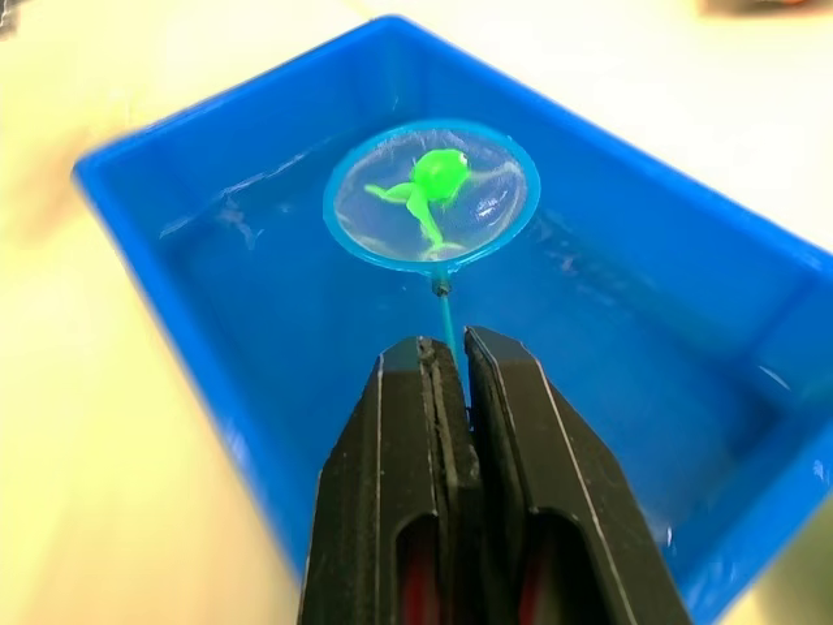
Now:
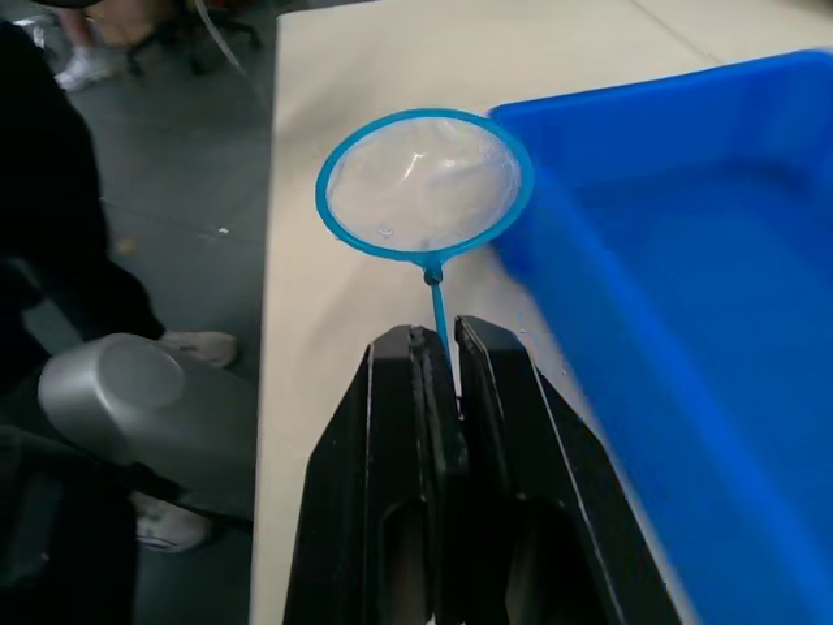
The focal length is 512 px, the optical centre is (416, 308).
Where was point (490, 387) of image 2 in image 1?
on the gripper
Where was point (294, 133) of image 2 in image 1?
out of view
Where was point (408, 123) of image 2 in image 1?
out of view
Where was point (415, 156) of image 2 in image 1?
out of view
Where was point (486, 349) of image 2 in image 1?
on the gripper
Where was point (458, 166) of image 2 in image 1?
out of view
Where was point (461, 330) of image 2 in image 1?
on the gripper
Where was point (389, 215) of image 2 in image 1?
out of view
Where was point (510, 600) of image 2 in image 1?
on the gripper
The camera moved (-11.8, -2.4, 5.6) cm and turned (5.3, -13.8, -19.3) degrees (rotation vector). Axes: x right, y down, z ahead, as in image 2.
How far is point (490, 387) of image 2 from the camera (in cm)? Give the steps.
Match in image 1: it moves with the camera, so can't triangulate
Estimated depth ~ 6.8 cm
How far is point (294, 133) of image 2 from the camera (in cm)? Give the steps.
Match in image 1: out of view, so can't triangulate
Estimated depth ~ 43.3 cm
